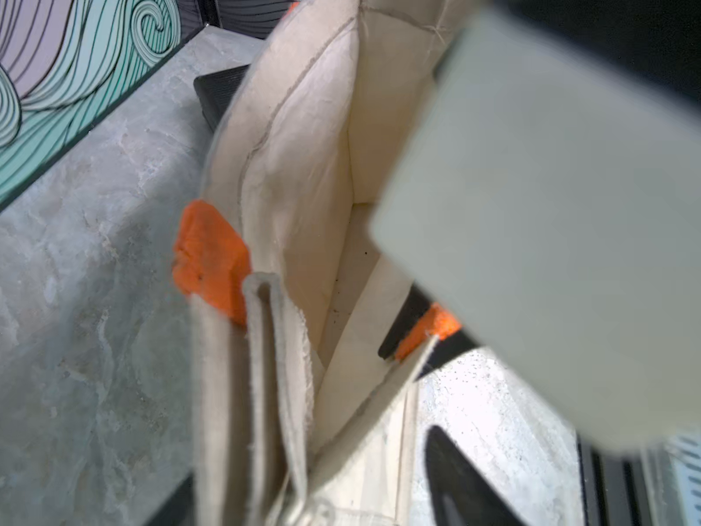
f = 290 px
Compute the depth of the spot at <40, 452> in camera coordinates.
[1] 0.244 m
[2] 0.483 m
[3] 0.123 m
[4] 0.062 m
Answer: 1
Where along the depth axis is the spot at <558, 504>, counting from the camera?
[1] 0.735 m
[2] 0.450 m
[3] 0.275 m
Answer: 3
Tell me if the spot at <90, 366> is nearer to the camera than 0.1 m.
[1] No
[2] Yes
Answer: 1
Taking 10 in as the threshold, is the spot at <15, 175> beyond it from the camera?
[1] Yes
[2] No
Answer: 1
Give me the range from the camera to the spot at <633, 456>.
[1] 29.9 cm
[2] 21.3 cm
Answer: 1
